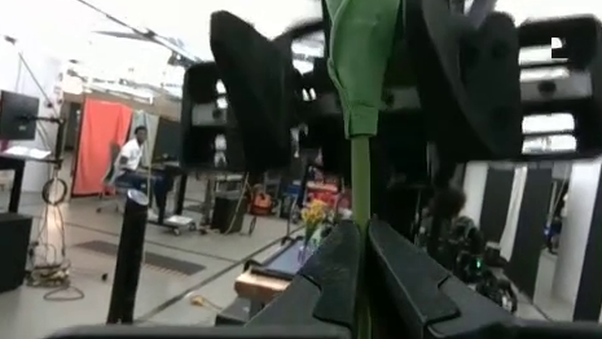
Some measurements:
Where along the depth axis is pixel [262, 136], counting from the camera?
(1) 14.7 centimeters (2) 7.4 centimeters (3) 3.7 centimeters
(1)
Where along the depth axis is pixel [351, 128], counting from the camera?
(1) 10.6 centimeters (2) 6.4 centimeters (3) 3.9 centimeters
(1)
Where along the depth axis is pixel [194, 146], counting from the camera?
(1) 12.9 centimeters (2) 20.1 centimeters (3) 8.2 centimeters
(2)
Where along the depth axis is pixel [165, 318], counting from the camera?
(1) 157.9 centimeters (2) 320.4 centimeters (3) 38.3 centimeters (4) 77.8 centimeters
(2)
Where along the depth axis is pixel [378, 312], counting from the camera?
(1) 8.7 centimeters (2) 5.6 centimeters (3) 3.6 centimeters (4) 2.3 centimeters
(1)
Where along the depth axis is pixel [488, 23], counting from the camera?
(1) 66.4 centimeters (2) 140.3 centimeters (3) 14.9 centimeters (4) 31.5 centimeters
(3)
